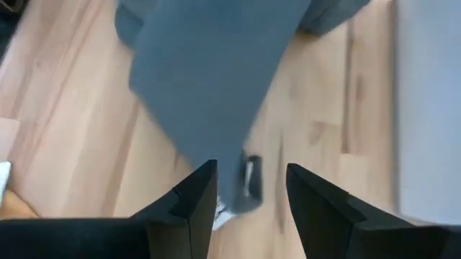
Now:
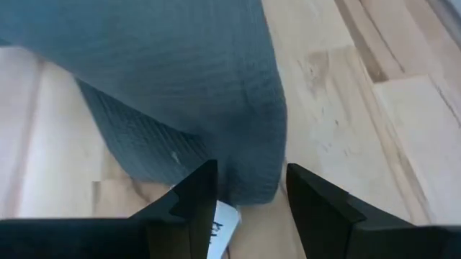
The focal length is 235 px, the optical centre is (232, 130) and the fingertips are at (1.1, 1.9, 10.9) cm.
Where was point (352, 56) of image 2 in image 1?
[337, 132]
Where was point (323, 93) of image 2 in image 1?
[313, 149]
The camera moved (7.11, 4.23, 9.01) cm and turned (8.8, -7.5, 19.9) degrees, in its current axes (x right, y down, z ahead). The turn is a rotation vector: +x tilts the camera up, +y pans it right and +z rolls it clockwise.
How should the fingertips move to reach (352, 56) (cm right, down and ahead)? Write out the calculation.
Match in image 1: (337, 132)
Lens distortion: small
Corrected for the turn = (337, 132) rotated by (-8.8, 7.5, -19.9) degrees = (376, 125)
Shift in y = 125 - 56 = 69 px
Pixels from centre = 125 - 130 = -5 px
Depth = (focal length × move down - pixels from centre × move ahead) / shift = (235 × 4.23 - (-5) × 9.01) / 69 = (994.05 - (-45.05)) / 69 = 1039.1 / 69 = 15.1 cm
Right of the camera = (x - centre x) × depth / focal length = (352 - 232) × 15.1 / 235 = 7.7 cm
Down from the camera = (y - centre y) × depth / focal length = (56 - 130) × 15.1 / 235 = -4.8 cm
Offset = (right, down, depth) - fingertips = (7.7, -4.8, 15.1) - (1.1, 1.9, 10.9) = (6.6, -6.7, 4.2) cm
Between the fingers? no
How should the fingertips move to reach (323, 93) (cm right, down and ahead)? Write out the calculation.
Match in image 1: (313, 149)
Lens distortion: small
Corrected for the turn = (313, 149) rotated by (-8.8, 7.5, -19.9) degrees = (359, 151)
Shift in y = 151 - 93 = 58 px
Pixels from centre = 151 - 130 = 21 px
Depth = (focal length × move down - pixels from centre × move ahead) / shift = (235 × 4.23 - 21 × 9.01) / 58 = (994.05 - 189.21) / 58 = 804.84 / 58 = 13.9 cm
Right of the camera = (x - centre x) × depth / focal length = (323 - 232) × 13.9 / 235 = 5.4 cm
Down from the camera = (y - centre y) × depth / focal length = (93 - 130) × 13.9 / 235 = -2.2 cm
Offset = (right, down, depth) - fingertips = (5.4, -2.2, 13.9) - (1.1, 1.9, 10.9) = (4.3, -4.1, 3.0) cm
Between the fingers? no
